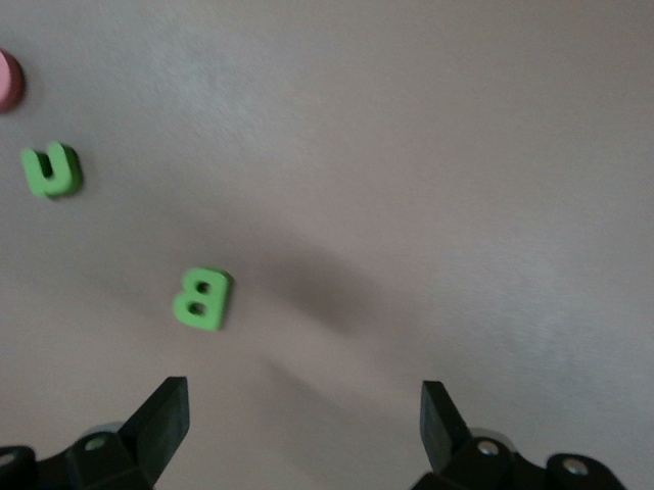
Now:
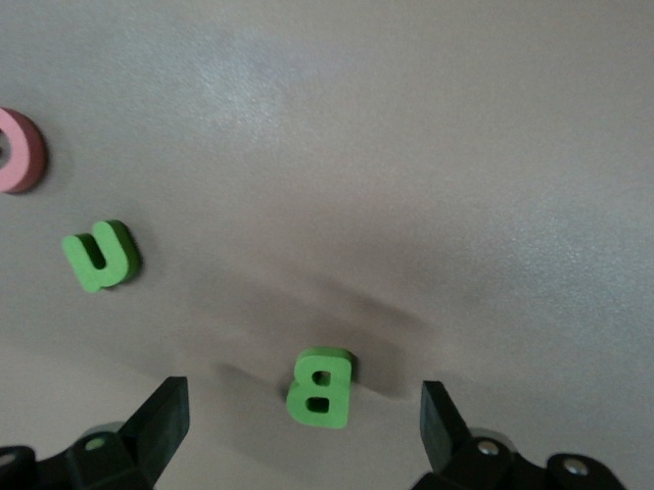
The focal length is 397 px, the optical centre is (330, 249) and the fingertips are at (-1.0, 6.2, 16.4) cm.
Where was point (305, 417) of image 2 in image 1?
[185, 317]
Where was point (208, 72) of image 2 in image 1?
[157, 50]
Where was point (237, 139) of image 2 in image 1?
[170, 101]
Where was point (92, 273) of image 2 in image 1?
[41, 180]
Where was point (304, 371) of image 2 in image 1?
[189, 279]
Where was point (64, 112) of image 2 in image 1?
[43, 59]
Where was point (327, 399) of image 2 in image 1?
[204, 305]
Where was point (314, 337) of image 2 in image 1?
[203, 258]
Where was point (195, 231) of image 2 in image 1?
[128, 163]
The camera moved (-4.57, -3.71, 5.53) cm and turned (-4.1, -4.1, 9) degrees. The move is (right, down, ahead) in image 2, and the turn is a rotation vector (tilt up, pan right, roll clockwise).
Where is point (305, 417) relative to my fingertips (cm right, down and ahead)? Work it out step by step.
Same point in image 1: (185, 317)
Lens distortion: small
Corrected for the turn = (185, 317) rotated by (4.1, 4.1, -9) degrees = (227, 306)
Shift in y = 306 - 417 = -111 px
Pixels from centre = 306 - 249 = 57 px
Depth = (focal length × move down - pixels from centre × move ahead) / shift = (397 × (-3.71) - 57 × 5.53) / (-111) = (-1472.87 - 315.21) / (-111) = -1788.08 / (-111) = 16.1 cm
Right of the camera = (x - centre x) × depth / focal length = (305 - 330) × 16.1 / 397 = -1.0 cm
Down from the camera = (y - centre y) × depth / focal length = (417 - 249) × 16.1 / 397 = 6.8 cm
From the fingertips = (right, down, depth) - fingertips = (-1.0, 6.8, 16.1) - (-1.0, 6.2, 16.4) = (0.0, 0.6, -0.3) cm
Between the fingers? yes
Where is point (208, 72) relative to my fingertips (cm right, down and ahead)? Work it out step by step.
Same point in image 1: (157, 50)
Lens distortion: small
Corrected for the turn = (157, 50) rotated by (4.1, 4.1, -9) degrees = (153, 48)
Shift in x = 153 - 208 = -55 px
Pixels from centre = 153 - 330 = -177 px
Depth = (focal length × move right - pixels from centre × move ahead) / shift = (397 × (-4.57) - (-177) × 5.53) / (-55) = (-1814.29 - (-978.81)) / (-55) = -835.48 / (-55) = 15.2 cm
Right of the camera = (x - centre x) × depth / focal length = (208 - 330) × 15.2 / 397 = -4.7 cm
Down from the camera = (y - centre y) × depth / focal length = (72 - 249) × 15.2 / 397 = -6.8 cm
From the fingertips = (right, down, depth) - fingertips = (-4.7, -6.8, 15.2) - (-1.0, 6.2, 16.4) = (-3.7, -13.0, -1.2) cm
Between the fingers? no
